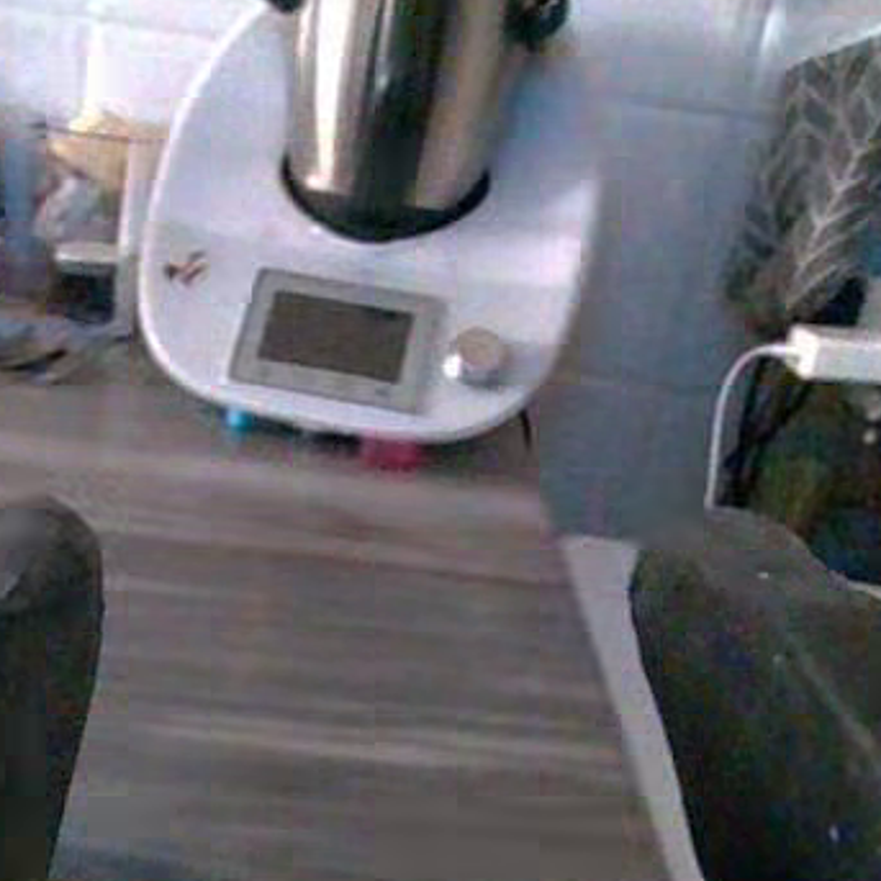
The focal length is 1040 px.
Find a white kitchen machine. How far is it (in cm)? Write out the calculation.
Position in the image: (371, 224)
Opposite edges: (178, 116), (593, 212)
Size in the image = sqrt((593 - 178)**2 + (212 - 116)**2) = 426 px
True size ~ 28.8 cm
Depth = focal length * true size / size in the image = 1040 * 28.8 / 426 = 70.3 cm
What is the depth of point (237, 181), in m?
0.697
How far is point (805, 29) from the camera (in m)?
0.814
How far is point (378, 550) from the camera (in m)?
0.494
